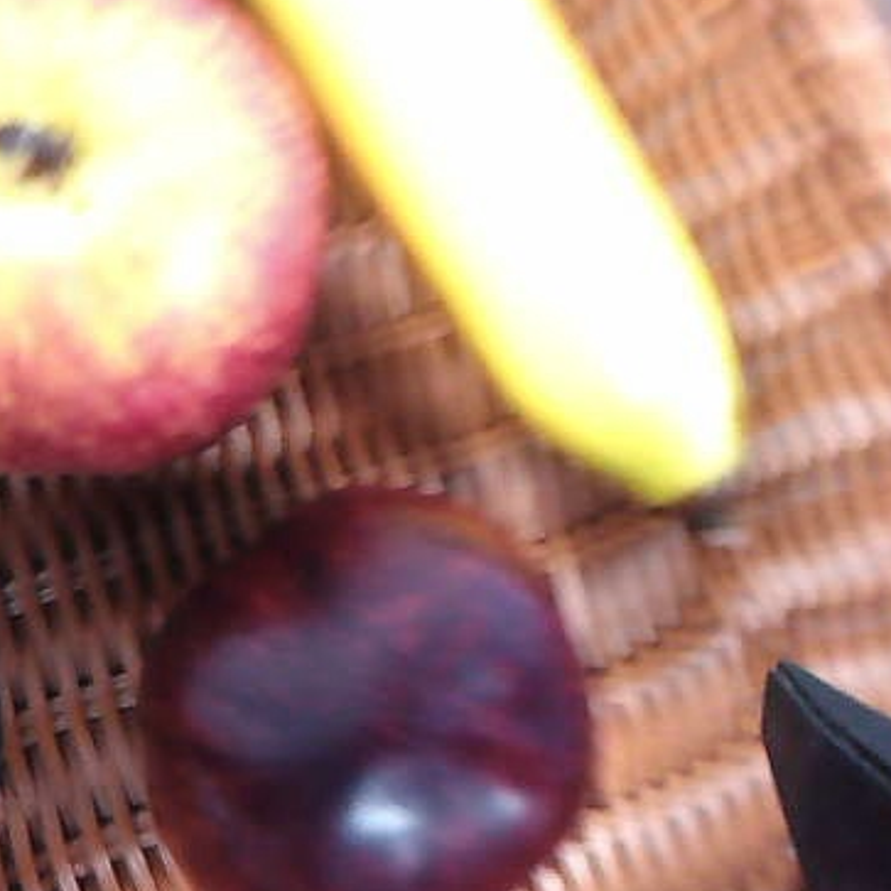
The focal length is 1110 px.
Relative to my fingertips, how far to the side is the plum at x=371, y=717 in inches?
left 0.1
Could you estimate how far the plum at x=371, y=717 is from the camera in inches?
5.0
